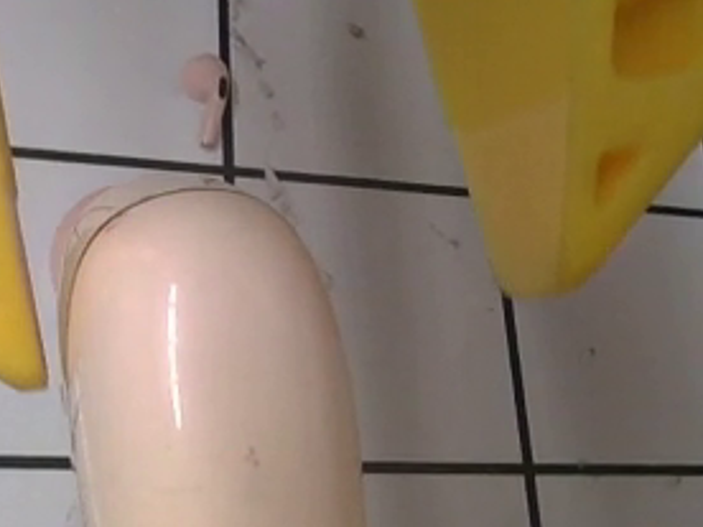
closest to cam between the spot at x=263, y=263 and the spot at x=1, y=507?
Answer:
The closer one is the spot at x=263, y=263.
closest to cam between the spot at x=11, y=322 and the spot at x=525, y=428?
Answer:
The closer one is the spot at x=11, y=322.
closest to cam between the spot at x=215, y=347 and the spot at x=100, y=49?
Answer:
The closer one is the spot at x=215, y=347.
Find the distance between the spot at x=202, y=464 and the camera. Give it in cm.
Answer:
7.5 centimetres from the camera.
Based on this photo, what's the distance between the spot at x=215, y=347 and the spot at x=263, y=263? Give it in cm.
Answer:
Straight line: 0.8 centimetres.
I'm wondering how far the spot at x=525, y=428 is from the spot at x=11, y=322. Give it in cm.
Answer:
Approximately 28.0 centimetres.
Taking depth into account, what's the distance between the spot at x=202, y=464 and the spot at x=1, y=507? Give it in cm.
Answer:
Estimated: 22.5 centimetres.
